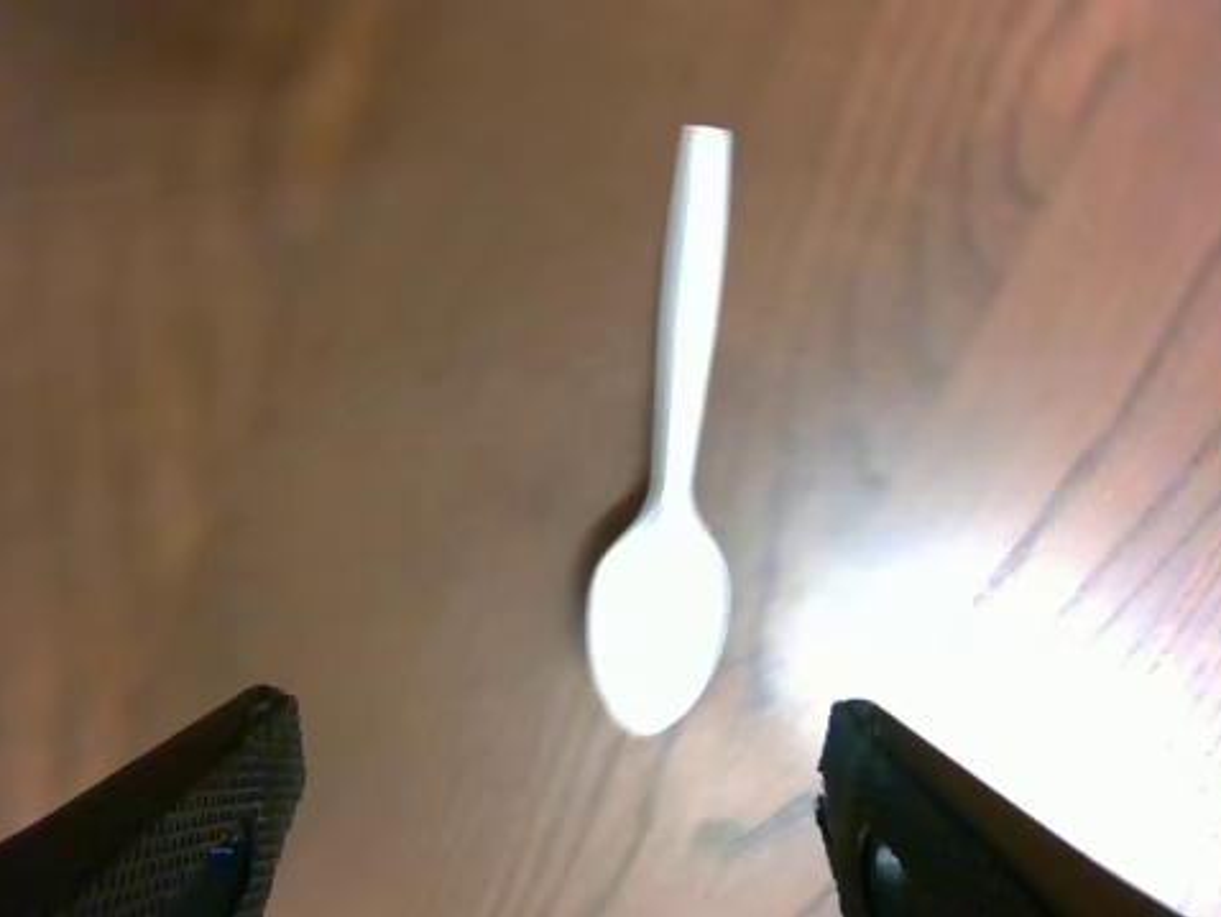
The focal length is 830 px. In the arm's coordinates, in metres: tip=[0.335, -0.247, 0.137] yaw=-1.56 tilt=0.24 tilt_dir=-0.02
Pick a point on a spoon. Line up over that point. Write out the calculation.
Spoon: at (657, 596)
Where the gripper would land: (555, 480)
Offset right in the image ≈ 0.030 m
Offset up in the image ≈ -0.034 m
Image right, in the arm's axes = (cos(yaw), sin(yaw)) = (cos(-1.56), sin(-1.56)) = (0.011, -1.000)
Image up, in the arm's axes = (-sin(yaw), cos(yaw)) = (1.000, 0.011)
Move = offset right × image right + offset up × image up = 0.030 × (0.011, -1.000) + (-0.034) × (1.000, 0.011) = (-0.034, -0.030) m
Target = tip + move = (0.335, -0.247) + (-0.034, -0.030) = (0.301, -0.277) m
Distance to move = √((-0.034)² + (-0.030)²) = 0.045 m
Lined up to begin with (within 0.02 m)? 0.045 ≥ 0.02, so no
